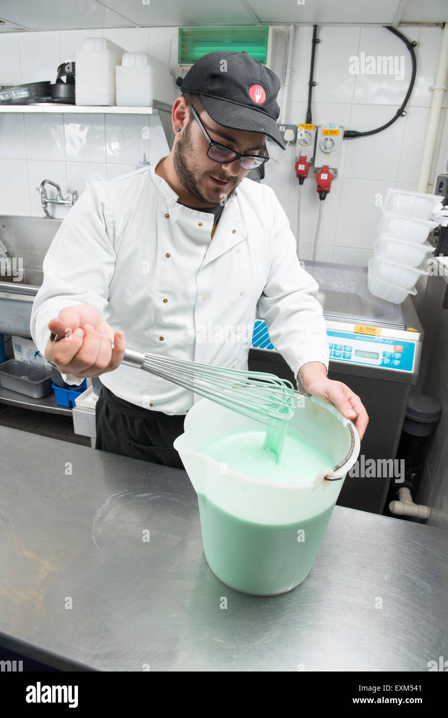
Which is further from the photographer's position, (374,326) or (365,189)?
(365,189)

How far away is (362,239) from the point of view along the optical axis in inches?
92.8

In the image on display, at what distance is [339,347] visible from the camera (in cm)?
166

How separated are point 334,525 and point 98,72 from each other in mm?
2413

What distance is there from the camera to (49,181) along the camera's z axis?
276 cm

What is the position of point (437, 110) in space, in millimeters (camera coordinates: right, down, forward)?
(955, -1108, 2027)

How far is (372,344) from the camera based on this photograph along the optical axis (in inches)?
63.6

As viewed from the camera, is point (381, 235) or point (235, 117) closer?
point (235, 117)

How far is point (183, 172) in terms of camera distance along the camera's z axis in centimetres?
105

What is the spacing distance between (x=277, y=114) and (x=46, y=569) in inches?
39.7

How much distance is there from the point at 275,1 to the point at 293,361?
63.1 inches

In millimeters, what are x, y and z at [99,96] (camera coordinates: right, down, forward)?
(-638, -1349, 2336)

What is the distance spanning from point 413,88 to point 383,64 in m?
0.18

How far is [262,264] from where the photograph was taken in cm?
126

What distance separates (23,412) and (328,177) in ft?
7.68

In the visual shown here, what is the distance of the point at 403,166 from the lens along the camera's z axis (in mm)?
2189

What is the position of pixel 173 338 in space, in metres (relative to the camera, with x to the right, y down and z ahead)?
(-0.13, -0.05, 1.18)

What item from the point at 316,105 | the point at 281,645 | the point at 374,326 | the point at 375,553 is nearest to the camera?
the point at 281,645

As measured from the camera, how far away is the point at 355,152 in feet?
7.30

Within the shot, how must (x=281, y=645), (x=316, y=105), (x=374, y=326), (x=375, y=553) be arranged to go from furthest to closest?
(x=316, y=105) > (x=374, y=326) > (x=375, y=553) > (x=281, y=645)

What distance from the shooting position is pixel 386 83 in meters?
2.11

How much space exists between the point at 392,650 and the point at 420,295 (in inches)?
74.9

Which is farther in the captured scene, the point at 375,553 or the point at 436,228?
the point at 436,228
